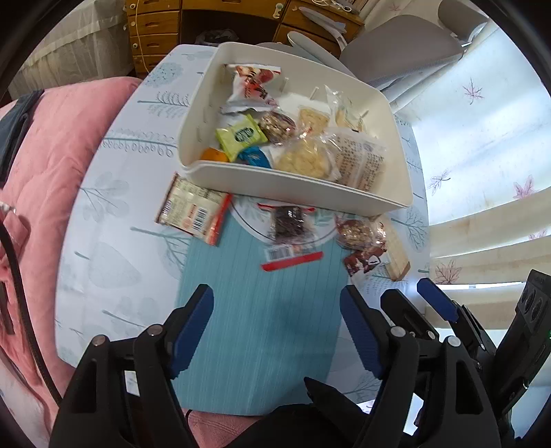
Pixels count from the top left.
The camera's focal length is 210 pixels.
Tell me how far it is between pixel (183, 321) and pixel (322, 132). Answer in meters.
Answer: 0.249 m.
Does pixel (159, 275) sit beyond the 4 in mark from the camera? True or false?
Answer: True.
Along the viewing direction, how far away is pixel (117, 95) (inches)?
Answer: 14.5 in.
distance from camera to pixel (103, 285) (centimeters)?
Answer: 20.7 cm.
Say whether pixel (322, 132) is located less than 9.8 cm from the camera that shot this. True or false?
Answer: False.
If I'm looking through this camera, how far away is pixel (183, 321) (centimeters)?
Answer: 8.1 cm.
